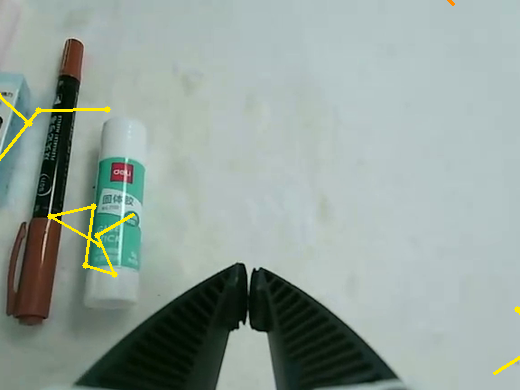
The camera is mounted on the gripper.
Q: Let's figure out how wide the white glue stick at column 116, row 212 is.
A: Roughly 20mm.
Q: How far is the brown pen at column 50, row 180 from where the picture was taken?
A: The depth is 177mm.
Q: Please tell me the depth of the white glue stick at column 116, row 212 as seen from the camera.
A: Estimated at 168mm.
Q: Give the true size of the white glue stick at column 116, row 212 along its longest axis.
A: Estimated 85mm.
